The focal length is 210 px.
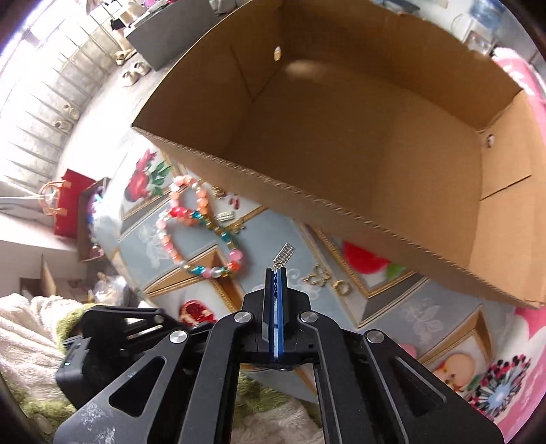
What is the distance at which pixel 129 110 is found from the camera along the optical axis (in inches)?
40.88

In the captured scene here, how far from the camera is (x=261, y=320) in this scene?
0.248 feet

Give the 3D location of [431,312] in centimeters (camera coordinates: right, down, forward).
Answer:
(14.9, 8.6, 15.1)

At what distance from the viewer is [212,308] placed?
19.7cm

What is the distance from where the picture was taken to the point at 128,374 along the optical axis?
39 mm

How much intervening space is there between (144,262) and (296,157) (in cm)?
22.3

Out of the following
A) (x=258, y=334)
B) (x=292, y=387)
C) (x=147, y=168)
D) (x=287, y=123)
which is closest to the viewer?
(x=258, y=334)

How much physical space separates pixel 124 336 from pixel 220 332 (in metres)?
0.131

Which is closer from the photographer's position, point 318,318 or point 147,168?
point 318,318

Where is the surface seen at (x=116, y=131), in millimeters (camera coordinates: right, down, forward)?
(-1122, -639, 1017)

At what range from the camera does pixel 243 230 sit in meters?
0.207

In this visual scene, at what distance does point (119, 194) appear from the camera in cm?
25.9

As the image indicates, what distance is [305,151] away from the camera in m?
0.207

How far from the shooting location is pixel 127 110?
104.4 centimetres

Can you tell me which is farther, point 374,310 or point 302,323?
point 374,310

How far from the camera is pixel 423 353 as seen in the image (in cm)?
14.2

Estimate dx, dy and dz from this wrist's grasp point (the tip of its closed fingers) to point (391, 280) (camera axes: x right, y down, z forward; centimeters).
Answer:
(10.3, 1.5, 4.0)

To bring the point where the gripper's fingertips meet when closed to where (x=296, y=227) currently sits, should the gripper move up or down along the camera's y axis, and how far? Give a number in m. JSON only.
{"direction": "up", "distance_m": 0.034}

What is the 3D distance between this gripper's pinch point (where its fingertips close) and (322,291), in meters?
0.069

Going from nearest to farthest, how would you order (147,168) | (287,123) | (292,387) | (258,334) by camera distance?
(258,334) → (292,387) → (287,123) → (147,168)

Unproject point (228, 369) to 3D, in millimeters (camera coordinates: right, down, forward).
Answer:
(-14, 40, 47)

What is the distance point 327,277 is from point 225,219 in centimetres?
11.6

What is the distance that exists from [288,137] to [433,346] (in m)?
0.271

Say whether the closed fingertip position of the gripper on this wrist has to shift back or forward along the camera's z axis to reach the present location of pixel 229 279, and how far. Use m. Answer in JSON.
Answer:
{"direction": "forward", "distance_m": 0.071}

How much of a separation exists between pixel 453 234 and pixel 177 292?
1.008ft

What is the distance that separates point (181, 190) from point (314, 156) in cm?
15.9

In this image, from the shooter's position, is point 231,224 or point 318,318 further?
point 231,224
